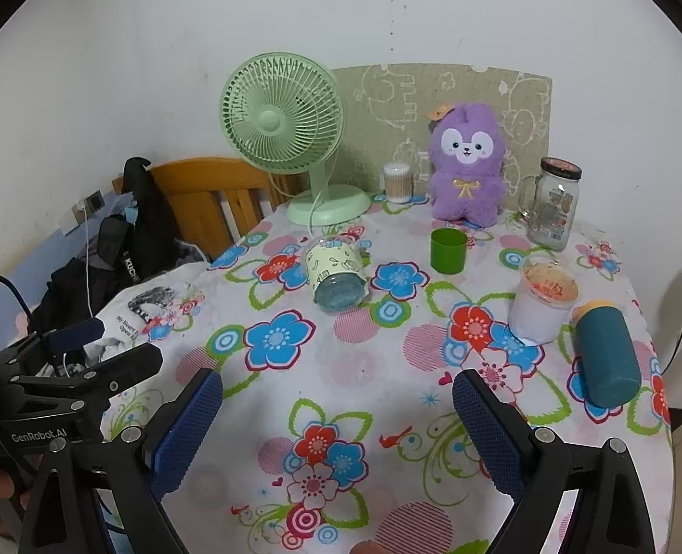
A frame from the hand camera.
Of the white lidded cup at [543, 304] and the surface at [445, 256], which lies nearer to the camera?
white lidded cup at [543, 304]
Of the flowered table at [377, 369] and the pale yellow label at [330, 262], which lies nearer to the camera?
flowered table
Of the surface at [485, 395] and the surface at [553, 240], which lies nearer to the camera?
surface at [485, 395]
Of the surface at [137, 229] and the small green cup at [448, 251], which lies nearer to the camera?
small green cup at [448, 251]
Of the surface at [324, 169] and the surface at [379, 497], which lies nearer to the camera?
surface at [379, 497]
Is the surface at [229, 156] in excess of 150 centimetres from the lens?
No
